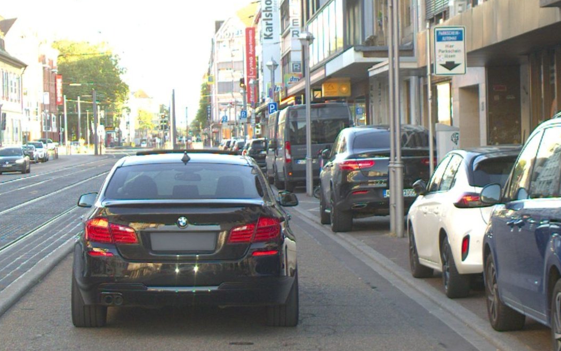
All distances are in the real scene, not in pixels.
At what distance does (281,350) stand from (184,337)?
1109 mm

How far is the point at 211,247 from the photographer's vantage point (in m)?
13.9

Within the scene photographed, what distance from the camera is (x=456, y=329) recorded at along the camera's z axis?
15.3m

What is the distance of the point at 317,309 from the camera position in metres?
16.8

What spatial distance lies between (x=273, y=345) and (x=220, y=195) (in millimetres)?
1212

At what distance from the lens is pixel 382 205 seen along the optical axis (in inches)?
1149

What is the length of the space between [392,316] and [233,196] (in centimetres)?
273

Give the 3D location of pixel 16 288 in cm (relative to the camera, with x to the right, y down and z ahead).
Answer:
(-266, 114, 1833)

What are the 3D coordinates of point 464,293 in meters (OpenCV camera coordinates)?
(1.76, 1.12, 17.61)

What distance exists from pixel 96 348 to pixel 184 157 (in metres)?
2.38

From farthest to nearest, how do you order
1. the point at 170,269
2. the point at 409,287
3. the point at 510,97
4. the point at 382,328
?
the point at 510,97
the point at 409,287
the point at 382,328
the point at 170,269

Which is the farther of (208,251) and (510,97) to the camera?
(510,97)

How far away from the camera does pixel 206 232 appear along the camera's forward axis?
46.0 ft

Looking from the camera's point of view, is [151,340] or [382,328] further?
[382,328]

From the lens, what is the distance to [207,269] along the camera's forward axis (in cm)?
1394

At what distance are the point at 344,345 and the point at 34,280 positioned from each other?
585 centimetres

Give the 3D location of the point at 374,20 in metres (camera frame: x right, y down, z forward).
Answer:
(3.51, -5.79, 68.87)

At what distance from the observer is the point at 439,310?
55.2 feet

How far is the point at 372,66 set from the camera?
196ft

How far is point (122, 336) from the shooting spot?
14.5 m

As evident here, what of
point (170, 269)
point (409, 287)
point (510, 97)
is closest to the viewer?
point (170, 269)

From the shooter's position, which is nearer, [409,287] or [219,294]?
[219,294]

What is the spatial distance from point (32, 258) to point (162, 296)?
361 inches
